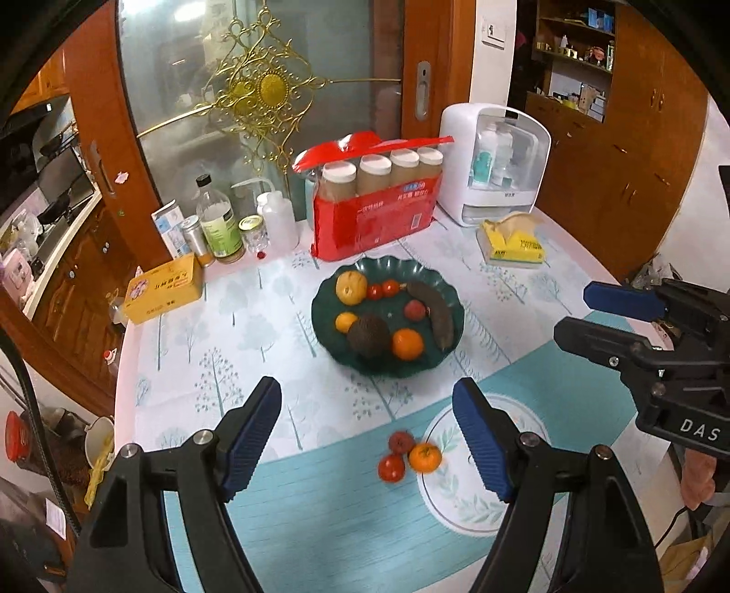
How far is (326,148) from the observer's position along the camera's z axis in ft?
1.258

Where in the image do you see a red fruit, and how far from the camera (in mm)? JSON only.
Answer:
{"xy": [402, 441], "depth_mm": 303}

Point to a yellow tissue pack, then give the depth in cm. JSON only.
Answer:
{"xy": [513, 242], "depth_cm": 50.0}

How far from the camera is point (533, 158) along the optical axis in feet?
1.650

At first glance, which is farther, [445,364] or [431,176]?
[431,176]

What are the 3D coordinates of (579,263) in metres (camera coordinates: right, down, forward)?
(0.547, -0.116, 0.551)

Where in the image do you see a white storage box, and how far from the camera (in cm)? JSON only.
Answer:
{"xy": [495, 162], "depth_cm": 56.1}

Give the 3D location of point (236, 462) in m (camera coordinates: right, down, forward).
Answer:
(-0.038, 0.045, 0.068)

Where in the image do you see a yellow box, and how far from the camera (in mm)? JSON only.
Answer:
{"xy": [164, 288], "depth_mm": 445}

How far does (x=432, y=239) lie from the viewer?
58.8cm

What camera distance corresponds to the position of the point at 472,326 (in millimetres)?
440

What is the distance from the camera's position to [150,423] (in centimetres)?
32.1

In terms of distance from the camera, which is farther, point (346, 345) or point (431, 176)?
point (431, 176)

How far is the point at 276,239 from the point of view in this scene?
0.543 m

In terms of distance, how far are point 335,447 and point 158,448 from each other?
275 mm

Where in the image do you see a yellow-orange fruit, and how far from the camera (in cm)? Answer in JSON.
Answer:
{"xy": [350, 286], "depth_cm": 43.5}

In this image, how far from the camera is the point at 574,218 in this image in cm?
156.8

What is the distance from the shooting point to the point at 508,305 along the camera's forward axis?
0.468 meters

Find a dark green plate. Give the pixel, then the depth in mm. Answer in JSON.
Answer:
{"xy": [438, 283], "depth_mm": 474}

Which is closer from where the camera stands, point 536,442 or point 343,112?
point 536,442

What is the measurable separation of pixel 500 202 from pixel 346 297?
0.422 meters

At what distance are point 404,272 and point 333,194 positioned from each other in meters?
0.187

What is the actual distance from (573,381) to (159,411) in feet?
2.216
